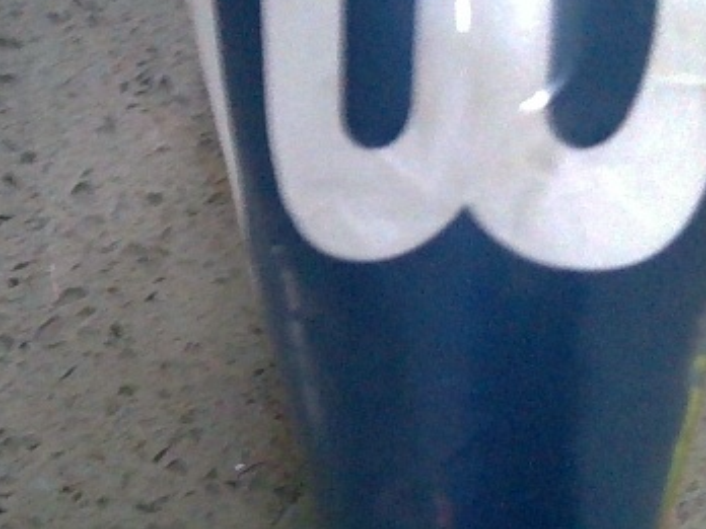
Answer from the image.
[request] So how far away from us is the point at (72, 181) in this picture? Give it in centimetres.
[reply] 11.9 centimetres.
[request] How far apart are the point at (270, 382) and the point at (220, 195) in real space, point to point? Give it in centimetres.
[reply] 3.2 centimetres.
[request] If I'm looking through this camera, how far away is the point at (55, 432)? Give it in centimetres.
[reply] 11.8 centimetres.
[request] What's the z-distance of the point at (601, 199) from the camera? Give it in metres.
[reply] 0.059 metres.
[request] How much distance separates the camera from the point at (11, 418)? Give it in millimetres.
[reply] 116 millimetres.
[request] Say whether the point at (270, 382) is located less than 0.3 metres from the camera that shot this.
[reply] Yes.
